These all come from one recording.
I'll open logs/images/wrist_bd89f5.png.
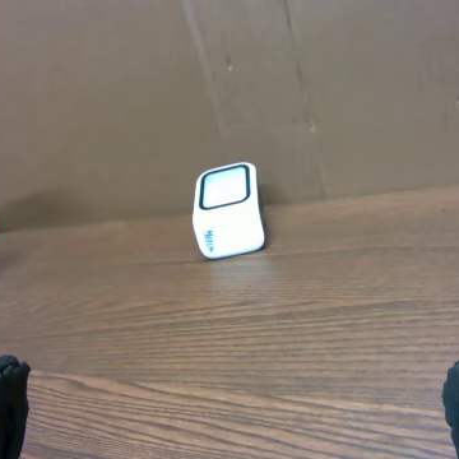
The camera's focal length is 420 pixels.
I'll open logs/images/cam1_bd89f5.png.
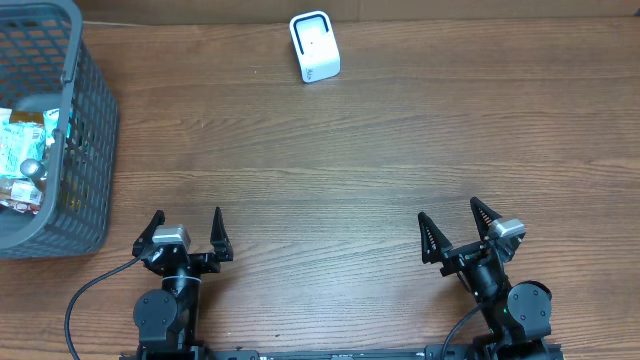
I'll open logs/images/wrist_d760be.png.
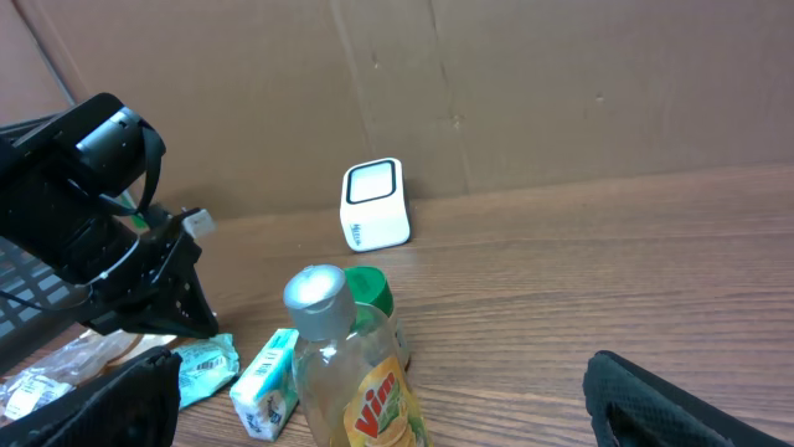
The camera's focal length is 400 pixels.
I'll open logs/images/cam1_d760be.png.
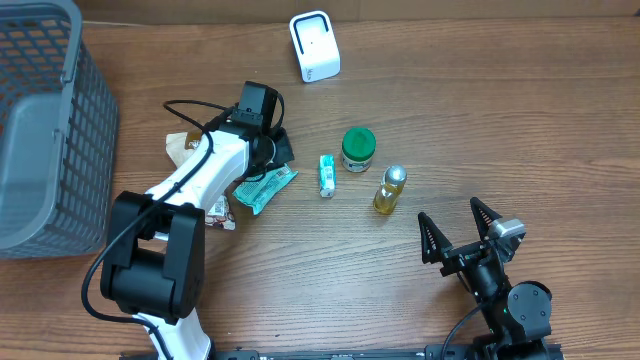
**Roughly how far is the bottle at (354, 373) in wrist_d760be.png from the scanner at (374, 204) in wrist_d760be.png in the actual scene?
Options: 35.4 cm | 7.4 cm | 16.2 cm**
35.4 cm

